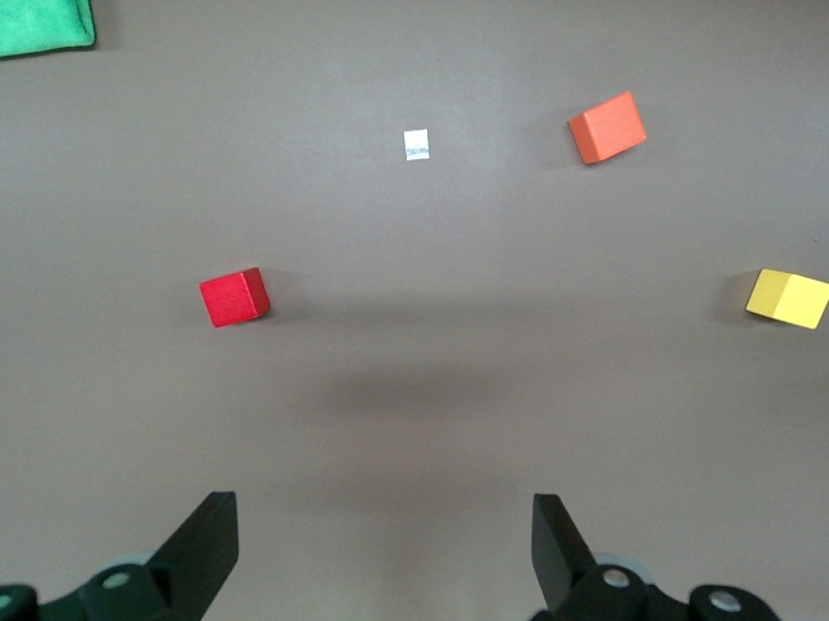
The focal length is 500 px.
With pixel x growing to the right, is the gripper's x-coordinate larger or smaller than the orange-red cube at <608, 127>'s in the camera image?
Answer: Smaller
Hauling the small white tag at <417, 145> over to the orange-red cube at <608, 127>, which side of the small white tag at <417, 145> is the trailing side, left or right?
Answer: Left
